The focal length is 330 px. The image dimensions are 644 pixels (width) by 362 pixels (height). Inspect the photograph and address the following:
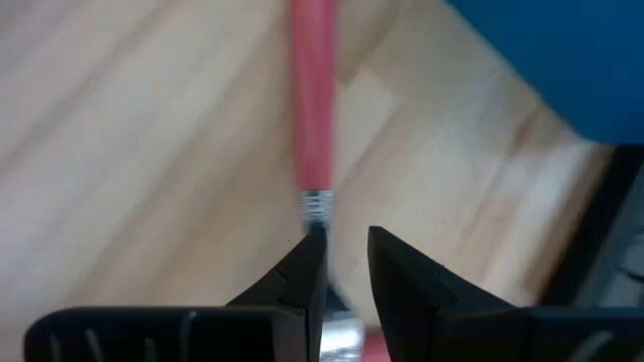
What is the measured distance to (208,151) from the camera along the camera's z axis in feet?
0.38

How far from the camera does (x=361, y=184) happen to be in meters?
0.14

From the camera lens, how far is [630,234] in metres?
0.18

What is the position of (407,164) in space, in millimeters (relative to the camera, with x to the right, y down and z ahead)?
(39, -8, 146)

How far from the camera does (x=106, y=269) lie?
10.6 centimetres

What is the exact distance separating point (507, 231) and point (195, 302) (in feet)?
0.50

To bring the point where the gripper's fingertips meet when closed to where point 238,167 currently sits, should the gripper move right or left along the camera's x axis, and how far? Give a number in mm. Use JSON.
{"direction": "left", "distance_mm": 40}

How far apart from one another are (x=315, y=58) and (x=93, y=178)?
8.6 centimetres

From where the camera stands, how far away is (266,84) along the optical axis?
122 mm

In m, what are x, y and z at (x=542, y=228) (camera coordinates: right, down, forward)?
(0.123, 0.025, 0.179)

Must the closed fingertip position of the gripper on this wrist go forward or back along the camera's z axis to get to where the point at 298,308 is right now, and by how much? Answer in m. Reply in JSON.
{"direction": "back", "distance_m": 0.051}

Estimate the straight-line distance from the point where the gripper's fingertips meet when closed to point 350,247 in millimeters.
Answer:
30

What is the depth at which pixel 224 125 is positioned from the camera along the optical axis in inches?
4.64

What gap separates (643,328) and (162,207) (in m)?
0.12

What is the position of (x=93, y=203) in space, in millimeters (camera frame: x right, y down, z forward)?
(-73, 7, 104)

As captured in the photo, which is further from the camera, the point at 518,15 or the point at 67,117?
the point at 518,15

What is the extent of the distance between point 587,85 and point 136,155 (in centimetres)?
19.1

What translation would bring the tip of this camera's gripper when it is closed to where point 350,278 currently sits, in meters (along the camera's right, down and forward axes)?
(0.003, 0.022, 0.029)

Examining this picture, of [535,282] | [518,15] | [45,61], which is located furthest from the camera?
[535,282]

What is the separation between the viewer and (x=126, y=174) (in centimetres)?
10.7

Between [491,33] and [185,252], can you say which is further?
[491,33]

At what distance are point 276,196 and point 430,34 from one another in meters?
0.10

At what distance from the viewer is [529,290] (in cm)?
17.7

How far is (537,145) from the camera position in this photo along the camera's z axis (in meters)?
0.17

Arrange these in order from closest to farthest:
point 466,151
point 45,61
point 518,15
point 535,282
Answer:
point 45,61 < point 518,15 < point 466,151 < point 535,282

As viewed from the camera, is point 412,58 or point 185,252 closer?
point 185,252

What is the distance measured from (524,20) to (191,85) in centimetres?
13.7
